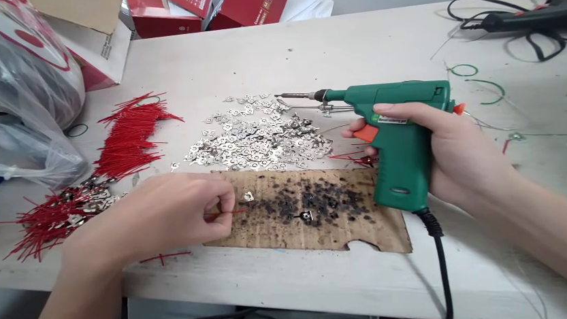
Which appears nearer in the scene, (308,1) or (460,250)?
(460,250)

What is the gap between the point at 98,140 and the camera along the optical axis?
30.2cm

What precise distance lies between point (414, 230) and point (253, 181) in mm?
171

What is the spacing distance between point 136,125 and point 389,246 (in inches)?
14.26

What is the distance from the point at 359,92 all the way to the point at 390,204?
5.80 inches

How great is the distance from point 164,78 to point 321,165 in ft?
1.125

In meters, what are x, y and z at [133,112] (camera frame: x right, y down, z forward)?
(-0.231, -0.095, 0.298)

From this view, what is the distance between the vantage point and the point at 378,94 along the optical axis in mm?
221

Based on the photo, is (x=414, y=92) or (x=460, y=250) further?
(x=460, y=250)

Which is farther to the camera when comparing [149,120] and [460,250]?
[149,120]

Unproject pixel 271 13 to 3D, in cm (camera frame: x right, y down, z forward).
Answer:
(-4.4, -72.1, 75.6)

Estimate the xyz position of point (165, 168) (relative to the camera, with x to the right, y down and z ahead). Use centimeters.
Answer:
(-16.2, 1.6, 28.0)

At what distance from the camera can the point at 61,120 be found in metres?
0.235

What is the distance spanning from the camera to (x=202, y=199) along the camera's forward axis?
18.2 cm

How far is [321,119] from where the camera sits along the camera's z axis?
1.006ft

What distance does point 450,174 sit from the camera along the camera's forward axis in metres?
0.195

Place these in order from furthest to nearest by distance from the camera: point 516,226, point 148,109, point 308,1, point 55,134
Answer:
point 308,1 > point 148,109 > point 55,134 > point 516,226

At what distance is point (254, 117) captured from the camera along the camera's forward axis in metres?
0.312

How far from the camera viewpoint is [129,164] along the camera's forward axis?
10.93 inches

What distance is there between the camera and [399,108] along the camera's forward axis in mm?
197

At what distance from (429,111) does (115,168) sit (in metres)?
0.367

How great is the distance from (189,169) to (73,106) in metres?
0.190

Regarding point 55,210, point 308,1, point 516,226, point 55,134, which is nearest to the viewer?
point 516,226
